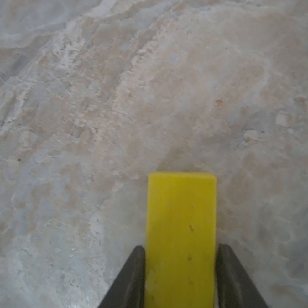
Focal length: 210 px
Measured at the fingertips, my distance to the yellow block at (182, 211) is 22 mm.
